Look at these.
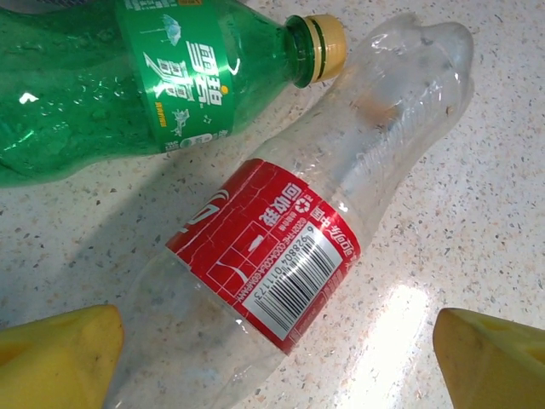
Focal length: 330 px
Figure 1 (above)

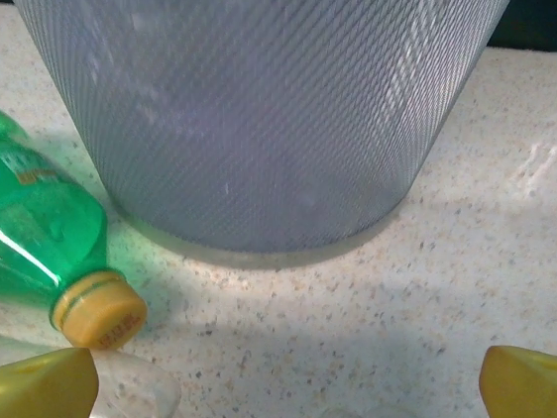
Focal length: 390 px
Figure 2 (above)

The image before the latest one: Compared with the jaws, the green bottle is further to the left in the image.
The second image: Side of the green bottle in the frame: left.
